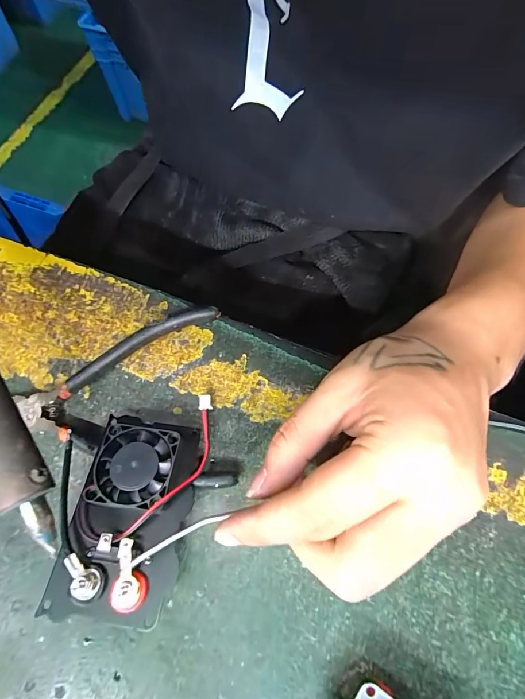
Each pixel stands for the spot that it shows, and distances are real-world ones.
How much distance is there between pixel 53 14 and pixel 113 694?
7.221 ft

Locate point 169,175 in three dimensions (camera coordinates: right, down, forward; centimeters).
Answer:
(-9.8, -18.3, 37.7)

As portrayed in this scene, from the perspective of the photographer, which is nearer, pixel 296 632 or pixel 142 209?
pixel 296 632

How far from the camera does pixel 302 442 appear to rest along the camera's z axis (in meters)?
0.154

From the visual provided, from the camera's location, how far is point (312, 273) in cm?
32.5

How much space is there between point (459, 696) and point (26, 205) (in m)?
1.012

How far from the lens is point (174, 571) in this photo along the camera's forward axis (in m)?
0.171

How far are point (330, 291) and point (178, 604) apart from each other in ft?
0.862

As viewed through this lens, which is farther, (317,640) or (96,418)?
(96,418)

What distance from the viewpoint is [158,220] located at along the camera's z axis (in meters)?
0.388

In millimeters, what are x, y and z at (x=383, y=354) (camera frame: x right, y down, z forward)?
(53, 2, 158)

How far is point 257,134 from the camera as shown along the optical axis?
263 mm

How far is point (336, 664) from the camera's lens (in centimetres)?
17.3

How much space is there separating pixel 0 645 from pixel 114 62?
152.2 cm

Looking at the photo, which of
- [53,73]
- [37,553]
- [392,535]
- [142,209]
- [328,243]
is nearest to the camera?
[392,535]

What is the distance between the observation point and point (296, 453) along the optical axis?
153 mm

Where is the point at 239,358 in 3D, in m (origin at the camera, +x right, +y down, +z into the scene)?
(-0.015, 0.006, 0.229)

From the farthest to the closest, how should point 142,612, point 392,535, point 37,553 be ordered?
point 37,553 > point 142,612 > point 392,535

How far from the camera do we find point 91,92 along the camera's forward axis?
1.338m

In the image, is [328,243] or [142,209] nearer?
[328,243]

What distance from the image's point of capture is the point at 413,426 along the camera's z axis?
12.2 cm

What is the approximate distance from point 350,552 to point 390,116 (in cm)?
23.6

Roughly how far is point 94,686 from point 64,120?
1671 mm
